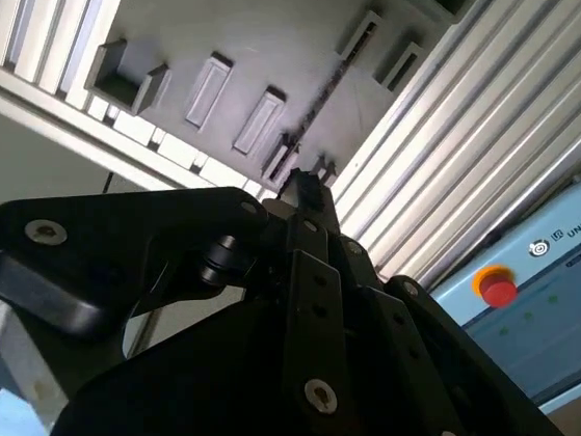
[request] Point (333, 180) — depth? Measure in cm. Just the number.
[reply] 34.4
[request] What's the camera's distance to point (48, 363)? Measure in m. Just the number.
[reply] 0.062
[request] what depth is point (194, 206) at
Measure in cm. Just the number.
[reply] 10.1
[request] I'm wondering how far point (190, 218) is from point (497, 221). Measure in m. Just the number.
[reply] 0.355
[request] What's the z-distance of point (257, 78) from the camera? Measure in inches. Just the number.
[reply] 12.2
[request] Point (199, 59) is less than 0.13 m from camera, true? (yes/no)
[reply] No
